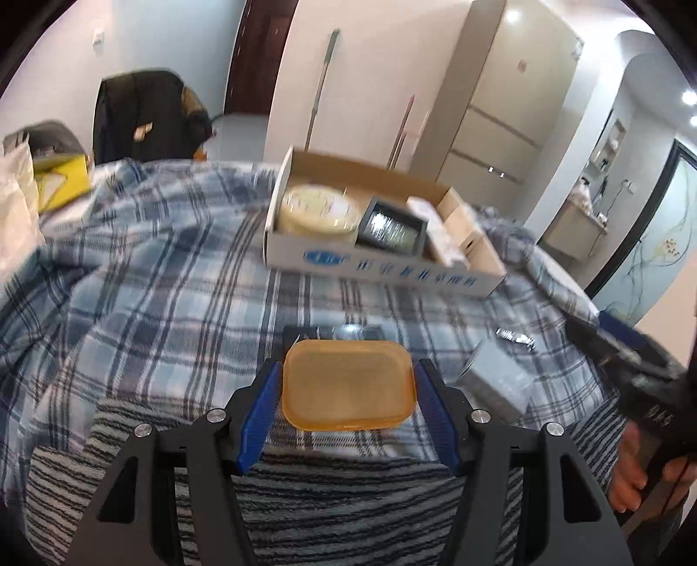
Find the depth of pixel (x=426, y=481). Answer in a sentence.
It's 0.113 meters away.
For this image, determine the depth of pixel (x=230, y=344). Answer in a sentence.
It's 0.163 meters away.
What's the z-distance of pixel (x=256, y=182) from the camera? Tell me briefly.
Roughly 0.304 meters from the viewpoint.
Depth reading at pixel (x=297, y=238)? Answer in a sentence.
The camera is 0.195 meters from pixel (x=297, y=238).
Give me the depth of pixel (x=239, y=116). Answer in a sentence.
It's 3.223 meters away.
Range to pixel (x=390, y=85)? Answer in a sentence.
I'd say 1.201 meters.
